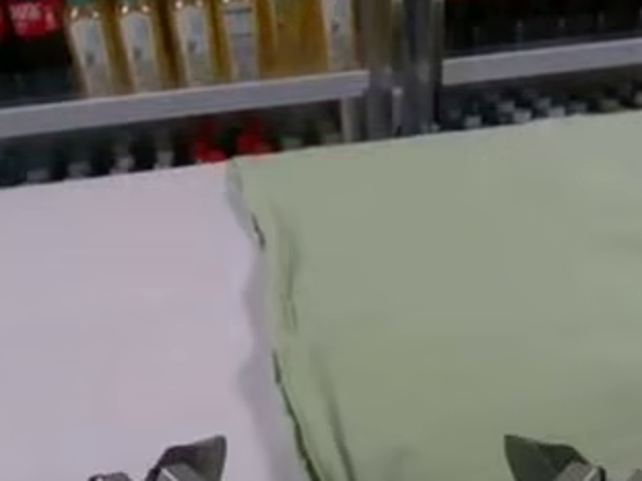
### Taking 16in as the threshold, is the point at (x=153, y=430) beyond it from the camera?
No

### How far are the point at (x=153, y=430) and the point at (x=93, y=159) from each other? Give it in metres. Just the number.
1.034

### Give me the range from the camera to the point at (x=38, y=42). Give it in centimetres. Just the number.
98.6

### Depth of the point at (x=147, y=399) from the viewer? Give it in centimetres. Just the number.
30.1

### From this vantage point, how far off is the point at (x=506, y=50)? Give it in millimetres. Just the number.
1106

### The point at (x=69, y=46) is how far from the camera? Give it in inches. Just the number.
39.5

